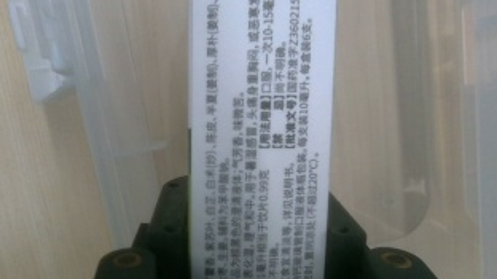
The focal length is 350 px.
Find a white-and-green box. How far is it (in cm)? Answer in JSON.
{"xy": [260, 133], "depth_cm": 6.7}
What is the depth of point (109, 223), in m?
0.225
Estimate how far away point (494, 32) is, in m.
0.216
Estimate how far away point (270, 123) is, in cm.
6.7
